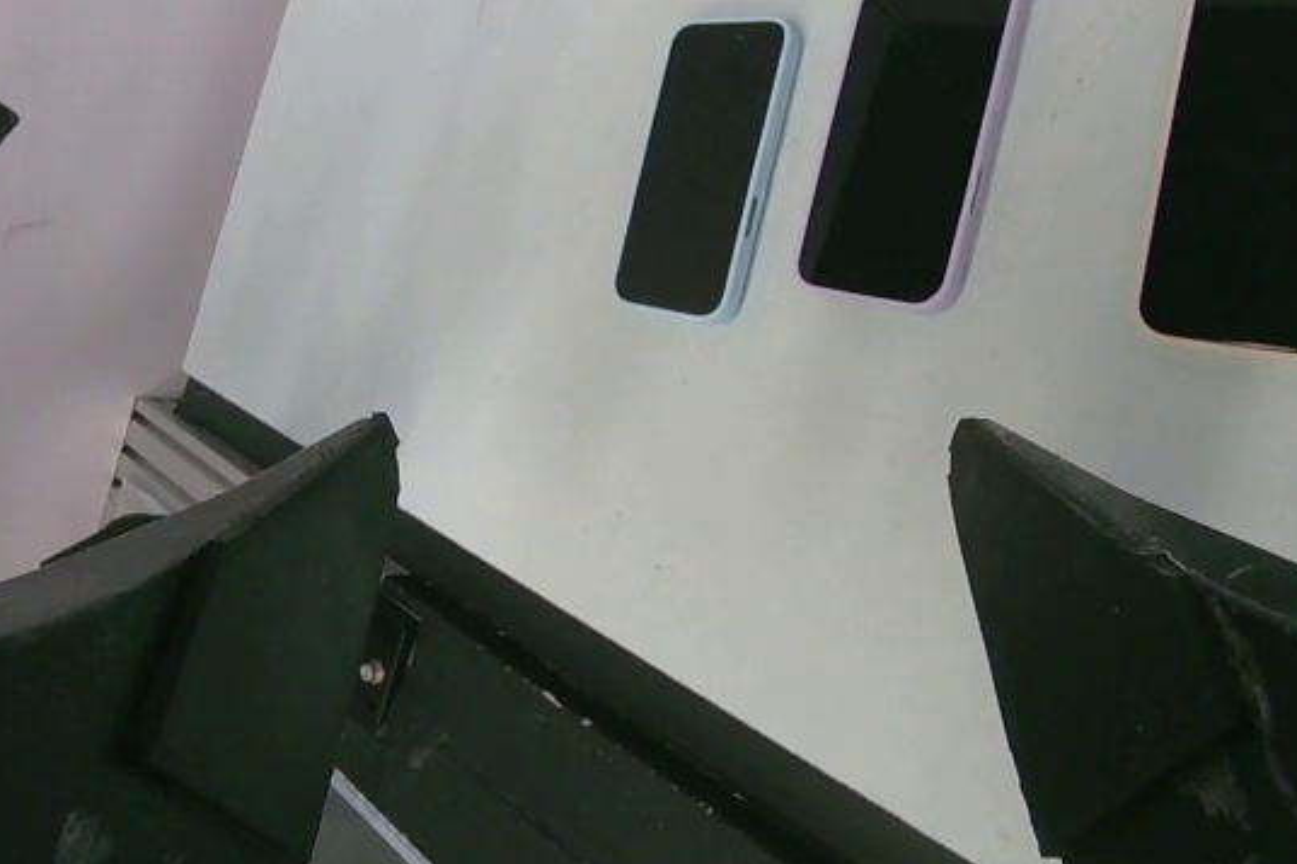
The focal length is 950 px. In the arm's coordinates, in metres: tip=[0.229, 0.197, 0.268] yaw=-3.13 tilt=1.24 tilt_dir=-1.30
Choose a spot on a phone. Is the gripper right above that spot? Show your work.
Phone: pixel (1290, 144)
Going straight down, the gripper lands at: (1093, 521)
Offset right in the image ≈ 0.080 m
Offset up in the image ≈ 0.120 m
Image right, in the arm's axes = (cos(yaw), sin(yaw)) = (cos(-3.13), sin(-3.13)) = (-1.000, -0.012)
Image up, in the arm's axes = (-sin(yaw), cos(yaw)) = (0.012, -1.000)
Move = offset right × image right + offset up × image up = 0.080 × (-1.000, -0.012) + 0.120 × (0.012, -1.000) = (-0.079, -0.121) m
Target = tip + move = (0.229, 0.197) + (-0.079, -0.121) = (0.150, 0.076) m
Distance to move = √((-0.079)² + (-0.121)²) = 0.145 m
Lined up (within 0.02 m)? 0.145 ≥ 0.02, so no
